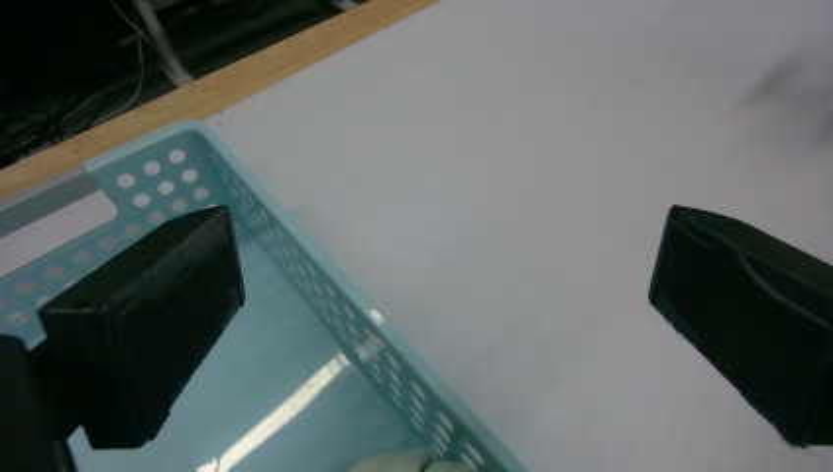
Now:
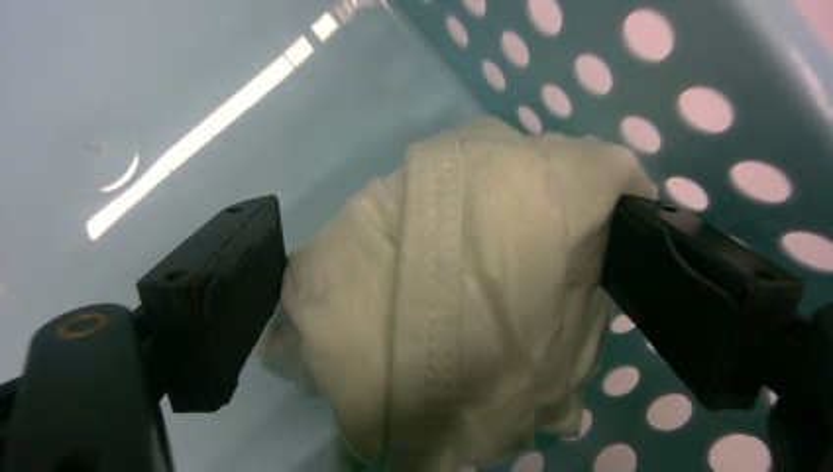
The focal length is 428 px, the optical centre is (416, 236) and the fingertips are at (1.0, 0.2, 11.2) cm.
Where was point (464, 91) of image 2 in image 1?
[410, 432]
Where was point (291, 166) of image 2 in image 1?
out of view
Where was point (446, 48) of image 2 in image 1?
[395, 407]
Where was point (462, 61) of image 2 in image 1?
[404, 416]
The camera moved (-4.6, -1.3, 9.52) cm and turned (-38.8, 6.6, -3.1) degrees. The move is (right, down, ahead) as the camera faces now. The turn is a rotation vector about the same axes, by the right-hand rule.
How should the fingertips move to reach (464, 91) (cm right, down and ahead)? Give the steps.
Match in image 1: (410, 432)
Lens distortion: small
Corrected for the turn = (410, 432) rotated by (38.8, -6.6, 3.1) degrees = (358, 126)
Disparity in x = 358 - 464 = -106 px
Pixels from centre = 358 - 416 = -58 px
Depth = (focal length * move right - pixels from centre * move ahead) / disparity = (428 * (-4.6) - (-58) * 9.52) / (-106) = (-1968.8 - (-552.16)) / (-106) = -1416.64 / (-106) = 13.4 cm
Right of the camera = (x - centre x) * depth / focal length = (464 - 416) * 13.4 / 428 = 1.5 cm
Down from the camera = (y - centre y) * depth / focal length = (91 - 236) * 13.4 / 428 = -4.5 cm
From the fingertips = (right, down, depth) - fingertips = (1.5, -4.5, 13.4) - (1.0, 0.2, 11.2) = (0.5, -4.7, 2.2) cm
Between the fingers? no
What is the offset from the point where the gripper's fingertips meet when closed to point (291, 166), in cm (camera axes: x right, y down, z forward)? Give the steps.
Match in image 1: out of view, so can't triangulate
Estimated depth: about 13.2 cm
Right of the camera = (x - centre x) * depth / focal length = (291 - 416) * 13.2 / 428 = -3.9 cm
Down from the camera = (y - centre y) * depth / focal length = (166 - 236) * 13.2 / 428 = -2.2 cm
From the fingertips = (right, down, depth) - fingertips = (-3.9, -2.2, 13.2) - (1.0, 0.2, 11.2) = (-4.9, -2.4, 2.0) cm
Between the fingers? no
